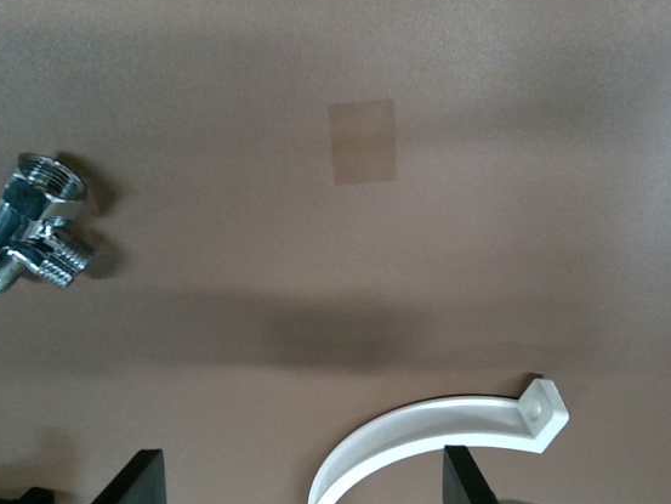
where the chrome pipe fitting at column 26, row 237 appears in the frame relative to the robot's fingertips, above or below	above
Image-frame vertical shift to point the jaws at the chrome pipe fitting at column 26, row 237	up
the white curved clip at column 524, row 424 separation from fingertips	0.109 m
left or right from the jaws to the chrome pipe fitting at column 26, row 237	left
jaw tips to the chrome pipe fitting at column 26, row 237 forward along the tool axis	0.015 m
